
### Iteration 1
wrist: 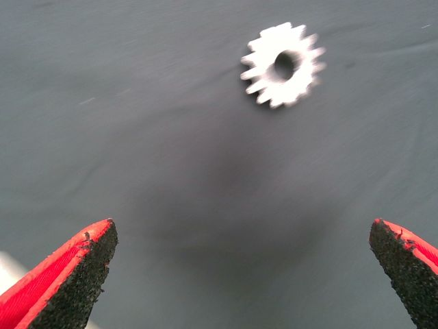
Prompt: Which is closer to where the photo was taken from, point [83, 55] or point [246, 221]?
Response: point [83, 55]

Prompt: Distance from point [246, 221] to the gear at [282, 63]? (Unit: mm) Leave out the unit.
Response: 108

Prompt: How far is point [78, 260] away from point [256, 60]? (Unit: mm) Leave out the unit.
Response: 137


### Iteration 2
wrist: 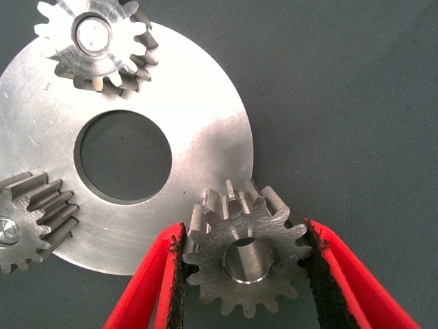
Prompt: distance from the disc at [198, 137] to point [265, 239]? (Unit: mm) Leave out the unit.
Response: 71

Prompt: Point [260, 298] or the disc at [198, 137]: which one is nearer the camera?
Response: point [260, 298]

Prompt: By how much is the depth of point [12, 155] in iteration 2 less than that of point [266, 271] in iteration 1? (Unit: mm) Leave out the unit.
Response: 72

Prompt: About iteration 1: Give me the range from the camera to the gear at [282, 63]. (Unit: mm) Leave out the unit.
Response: 159

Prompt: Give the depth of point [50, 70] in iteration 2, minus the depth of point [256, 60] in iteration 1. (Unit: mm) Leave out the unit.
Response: -31

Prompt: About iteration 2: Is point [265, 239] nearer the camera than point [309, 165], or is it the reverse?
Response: point [265, 239]

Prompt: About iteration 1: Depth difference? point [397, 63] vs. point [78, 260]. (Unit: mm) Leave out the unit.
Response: 94

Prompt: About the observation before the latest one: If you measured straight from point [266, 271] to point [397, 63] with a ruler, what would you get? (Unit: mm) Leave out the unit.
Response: 170

